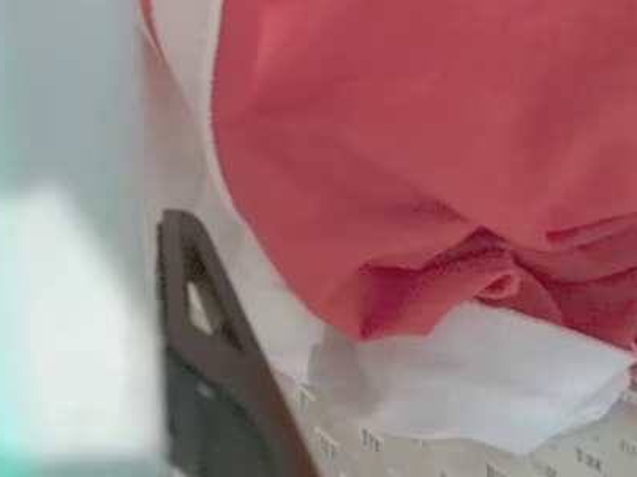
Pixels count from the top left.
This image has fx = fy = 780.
camera to the surface at (493, 90) distance pls
Measure in millimetres. Answer in JSON.
Answer:
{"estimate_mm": 142}
The surface at (237, 75) to the surface at (500, 452), how far? Measure in millimetres. Answer in JSON.
Answer:
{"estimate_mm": 110}
Let me know the depth of the surface at (531, 48). Measure in millimetres. Answer in JSON.
Answer:
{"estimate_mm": 140}
Can you tell how far the surface at (500, 452) is from the camera? Measure in millimetres. Answer in JSON.
Answer:
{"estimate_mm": 187}
What is the direct line distance between the surface at (636, 180) and the surface at (493, 90)? Measure in millimetres. Answer in JSON.
Answer:
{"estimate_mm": 36}
Out of the surface at (636, 180) and the surface at (237, 75), which is closer in? Answer in JSON.
Answer:
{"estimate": "surface at (237, 75)"}
I'm trying to figure out how much farther back the surface at (397, 370) is than the surface at (433, 139). Any idea? Measure in millimetres. Answer in JSON.
Answer:
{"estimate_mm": 37}
